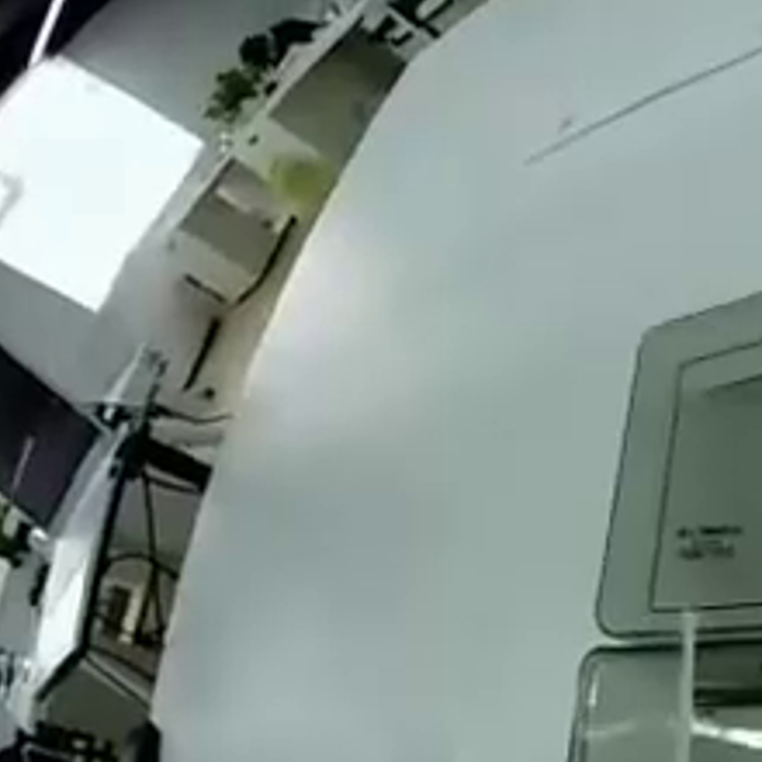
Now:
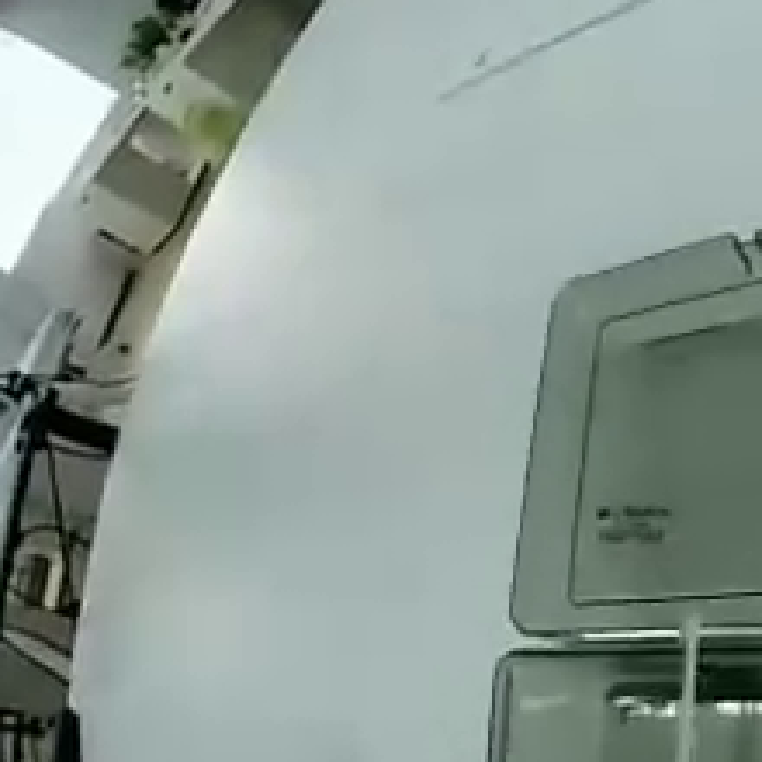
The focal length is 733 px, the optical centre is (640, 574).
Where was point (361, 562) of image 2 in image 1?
[454, 587]
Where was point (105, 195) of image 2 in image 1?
[191, 242]
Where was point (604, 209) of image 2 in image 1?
[683, 265]
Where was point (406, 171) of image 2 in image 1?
[497, 229]
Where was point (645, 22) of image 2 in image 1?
[717, 90]
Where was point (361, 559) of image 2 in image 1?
[454, 584]
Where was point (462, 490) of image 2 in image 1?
[551, 520]
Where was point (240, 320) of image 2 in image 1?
[336, 365]
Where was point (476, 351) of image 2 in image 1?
[565, 395]
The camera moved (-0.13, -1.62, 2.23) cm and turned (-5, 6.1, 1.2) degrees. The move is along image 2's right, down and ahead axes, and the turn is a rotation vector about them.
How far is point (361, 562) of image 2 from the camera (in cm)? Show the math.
Match in image 1: (454, 587)
Lens distortion: too large to triangulate
Depth by eye: about 31.6 cm
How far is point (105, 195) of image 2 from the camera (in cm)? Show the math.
Match in image 1: (191, 242)
Lens distortion: too large to triangulate
Depth by eye: about 293.7 cm
